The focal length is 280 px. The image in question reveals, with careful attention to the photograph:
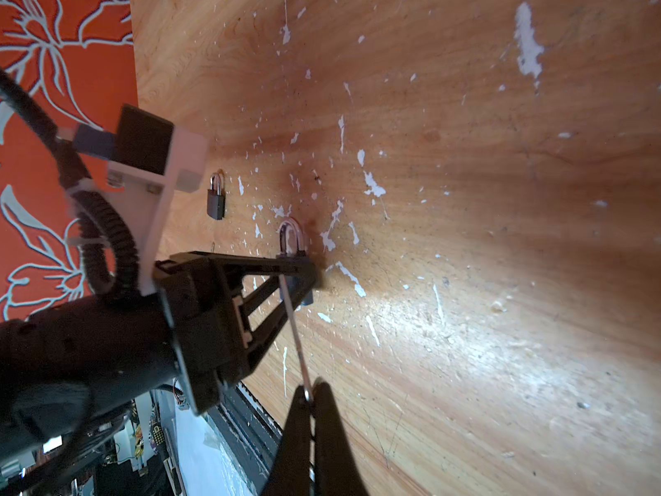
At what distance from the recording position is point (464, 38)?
0.131 metres

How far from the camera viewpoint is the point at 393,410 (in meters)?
0.187

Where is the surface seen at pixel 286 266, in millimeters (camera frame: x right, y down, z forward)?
(-32, 12, 194)

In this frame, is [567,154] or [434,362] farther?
[434,362]

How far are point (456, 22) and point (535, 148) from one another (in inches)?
2.67

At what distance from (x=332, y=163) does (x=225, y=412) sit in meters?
0.381

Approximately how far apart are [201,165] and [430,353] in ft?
0.543

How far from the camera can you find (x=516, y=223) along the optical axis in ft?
0.417

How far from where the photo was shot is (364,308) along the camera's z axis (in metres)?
0.194

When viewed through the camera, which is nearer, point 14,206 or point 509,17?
point 509,17

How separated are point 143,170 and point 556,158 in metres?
0.189

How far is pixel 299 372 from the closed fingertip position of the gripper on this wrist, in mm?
174

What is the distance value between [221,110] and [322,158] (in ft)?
0.598

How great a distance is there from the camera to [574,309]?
118mm

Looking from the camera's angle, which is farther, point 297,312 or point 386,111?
point 297,312

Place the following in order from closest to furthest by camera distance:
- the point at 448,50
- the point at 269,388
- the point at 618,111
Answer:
the point at 618,111 < the point at 448,50 < the point at 269,388

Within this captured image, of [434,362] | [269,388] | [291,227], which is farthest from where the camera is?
[269,388]

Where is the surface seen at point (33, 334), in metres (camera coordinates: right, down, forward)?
(-0.134, 0.037, 0.118)

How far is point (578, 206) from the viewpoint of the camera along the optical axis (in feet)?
0.369

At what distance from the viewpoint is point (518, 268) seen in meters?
0.129

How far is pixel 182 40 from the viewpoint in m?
0.372

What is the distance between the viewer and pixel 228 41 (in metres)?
0.283

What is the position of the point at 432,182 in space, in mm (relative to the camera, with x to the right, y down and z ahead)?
(54, -33, 151)

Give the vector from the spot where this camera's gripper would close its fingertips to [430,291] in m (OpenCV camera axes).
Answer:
(0.062, -0.025, 0.064)

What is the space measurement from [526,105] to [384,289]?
4.36 inches

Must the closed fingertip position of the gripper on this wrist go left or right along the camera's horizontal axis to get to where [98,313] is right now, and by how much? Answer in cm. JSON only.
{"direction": "left", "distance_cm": 10.9}

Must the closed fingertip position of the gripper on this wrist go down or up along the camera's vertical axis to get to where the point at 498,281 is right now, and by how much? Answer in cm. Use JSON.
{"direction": "up", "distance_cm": 3.3}
